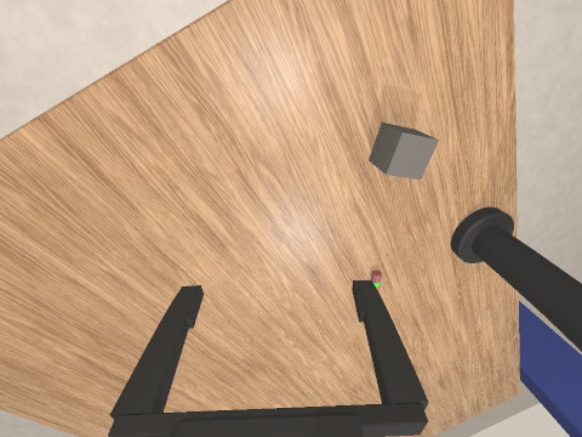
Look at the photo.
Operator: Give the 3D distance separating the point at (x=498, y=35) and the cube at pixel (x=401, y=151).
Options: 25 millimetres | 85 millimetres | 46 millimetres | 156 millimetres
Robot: 156 millimetres
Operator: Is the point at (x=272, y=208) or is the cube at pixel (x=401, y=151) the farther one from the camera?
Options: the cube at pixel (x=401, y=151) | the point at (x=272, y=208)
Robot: the point at (x=272, y=208)
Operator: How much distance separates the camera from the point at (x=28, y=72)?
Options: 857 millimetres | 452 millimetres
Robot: 857 millimetres
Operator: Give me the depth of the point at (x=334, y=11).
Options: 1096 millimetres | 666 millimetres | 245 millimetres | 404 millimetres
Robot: 245 millimetres
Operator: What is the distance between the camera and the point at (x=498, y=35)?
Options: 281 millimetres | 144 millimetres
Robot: 281 millimetres
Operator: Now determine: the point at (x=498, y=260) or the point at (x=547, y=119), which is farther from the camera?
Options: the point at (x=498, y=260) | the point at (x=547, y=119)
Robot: the point at (x=547, y=119)
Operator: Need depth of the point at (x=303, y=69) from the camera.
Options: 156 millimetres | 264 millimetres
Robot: 264 millimetres
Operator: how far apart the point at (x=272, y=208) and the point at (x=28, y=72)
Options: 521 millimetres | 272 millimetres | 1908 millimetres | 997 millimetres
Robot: 997 millimetres
